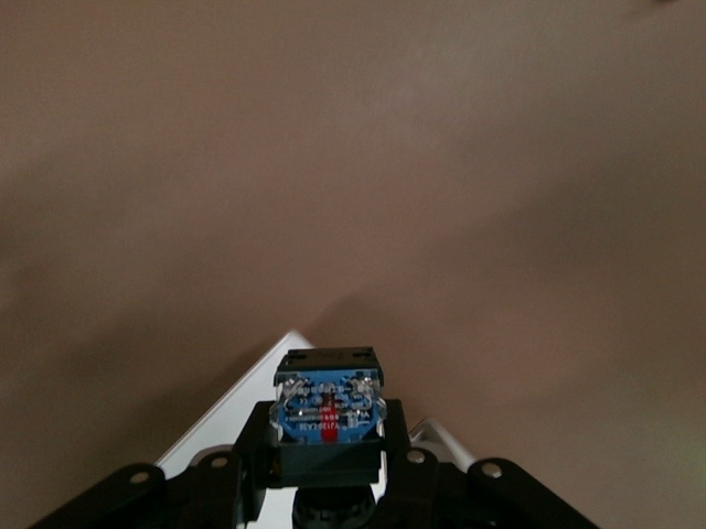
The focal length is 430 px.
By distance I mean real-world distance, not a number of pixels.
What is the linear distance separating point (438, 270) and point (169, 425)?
10.96 inches

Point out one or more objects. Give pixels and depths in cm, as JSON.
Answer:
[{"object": "button", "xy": [329, 410], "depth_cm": 13.9}]

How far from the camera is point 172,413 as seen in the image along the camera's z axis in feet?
1.231

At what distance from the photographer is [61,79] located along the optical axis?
0.329 meters

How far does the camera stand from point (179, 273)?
1.180 feet

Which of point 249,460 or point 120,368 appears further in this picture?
point 120,368

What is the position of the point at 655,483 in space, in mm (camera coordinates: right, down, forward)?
(325, 236, 459)

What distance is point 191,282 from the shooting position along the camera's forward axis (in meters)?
0.362

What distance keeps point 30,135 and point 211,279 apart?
0.177 meters

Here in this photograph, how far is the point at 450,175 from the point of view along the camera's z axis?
382 mm

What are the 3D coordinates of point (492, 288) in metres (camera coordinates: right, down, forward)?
(0.129, 0.021, 0.402)

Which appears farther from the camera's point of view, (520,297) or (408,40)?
(520,297)

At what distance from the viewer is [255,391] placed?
0.306 m

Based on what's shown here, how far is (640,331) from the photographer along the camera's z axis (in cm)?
43.0

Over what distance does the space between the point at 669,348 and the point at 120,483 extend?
50.8 centimetres

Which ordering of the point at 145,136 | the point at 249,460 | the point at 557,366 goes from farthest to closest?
1. the point at 557,366
2. the point at 145,136
3. the point at 249,460

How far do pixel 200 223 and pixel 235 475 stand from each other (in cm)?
28.2

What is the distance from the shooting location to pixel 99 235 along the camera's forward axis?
0.347m
